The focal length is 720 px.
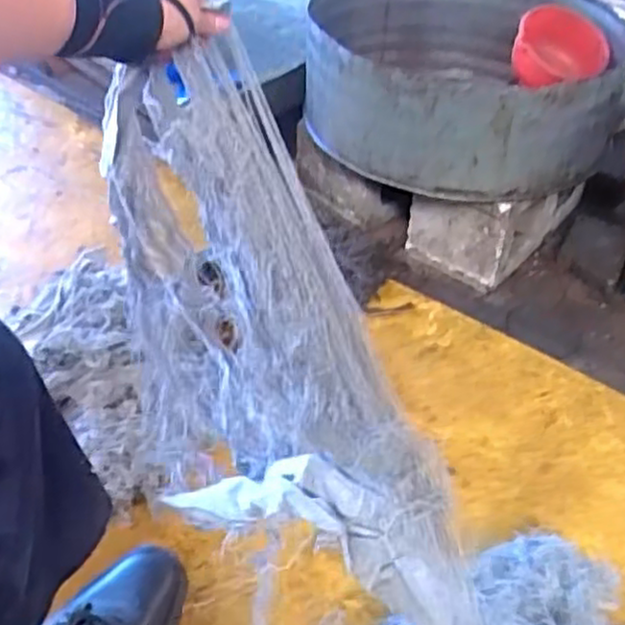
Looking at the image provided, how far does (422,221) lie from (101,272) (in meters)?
0.52

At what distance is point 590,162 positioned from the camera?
44.61 inches

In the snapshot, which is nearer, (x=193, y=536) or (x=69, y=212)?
(x=193, y=536)

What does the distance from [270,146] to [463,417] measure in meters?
0.63

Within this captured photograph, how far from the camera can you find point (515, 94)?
966 mm

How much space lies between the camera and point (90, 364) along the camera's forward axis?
939 millimetres

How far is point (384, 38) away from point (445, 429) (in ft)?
2.71

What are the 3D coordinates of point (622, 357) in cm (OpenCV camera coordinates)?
(48.6, 7.1, 109.7)

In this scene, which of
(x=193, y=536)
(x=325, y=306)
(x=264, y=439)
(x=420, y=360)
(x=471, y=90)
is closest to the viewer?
(x=325, y=306)

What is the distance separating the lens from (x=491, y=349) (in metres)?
1.11

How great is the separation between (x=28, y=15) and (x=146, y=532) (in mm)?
618

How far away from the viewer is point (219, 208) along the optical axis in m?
0.50

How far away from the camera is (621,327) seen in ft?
3.73

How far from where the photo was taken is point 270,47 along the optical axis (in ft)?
5.36

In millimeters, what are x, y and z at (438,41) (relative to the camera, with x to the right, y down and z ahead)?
(258, -556, 1428)

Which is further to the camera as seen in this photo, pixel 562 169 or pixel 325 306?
pixel 562 169

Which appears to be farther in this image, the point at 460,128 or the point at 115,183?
the point at 460,128

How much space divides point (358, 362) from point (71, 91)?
1465 mm

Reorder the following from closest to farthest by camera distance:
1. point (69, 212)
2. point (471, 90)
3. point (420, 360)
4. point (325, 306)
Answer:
point (325, 306) < point (471, 90) < point (420, 360) < point (69, 212)

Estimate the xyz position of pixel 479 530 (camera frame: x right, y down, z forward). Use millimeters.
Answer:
(210, 271, 904)

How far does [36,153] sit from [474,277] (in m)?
0.91

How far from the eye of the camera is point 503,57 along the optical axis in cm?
136.2

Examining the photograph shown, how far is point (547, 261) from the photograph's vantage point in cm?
127.1
